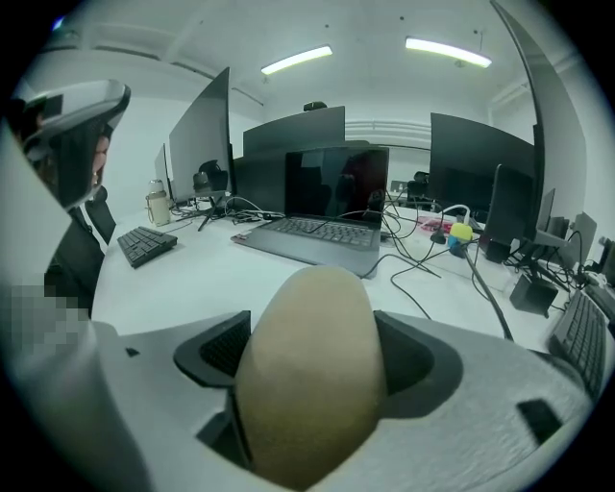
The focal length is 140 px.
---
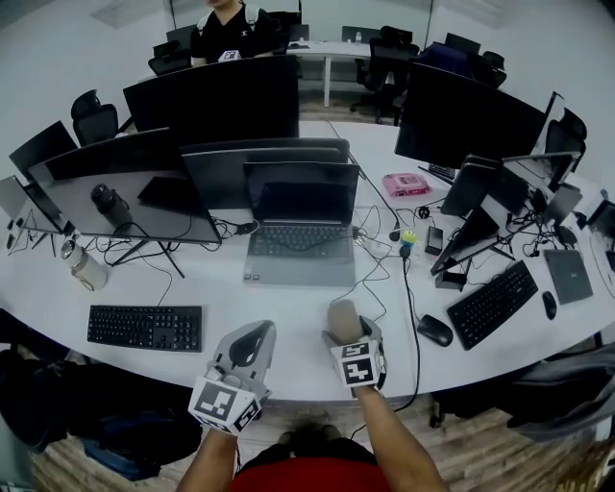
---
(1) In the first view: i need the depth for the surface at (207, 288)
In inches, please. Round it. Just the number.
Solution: 7
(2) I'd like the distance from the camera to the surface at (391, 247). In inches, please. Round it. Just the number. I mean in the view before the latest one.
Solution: 11
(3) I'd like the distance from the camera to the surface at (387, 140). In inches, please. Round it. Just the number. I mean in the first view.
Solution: 98
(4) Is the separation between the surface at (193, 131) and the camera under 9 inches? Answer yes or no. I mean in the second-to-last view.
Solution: No
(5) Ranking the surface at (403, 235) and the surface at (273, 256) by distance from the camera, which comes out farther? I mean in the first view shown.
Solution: surface at (403, 235)
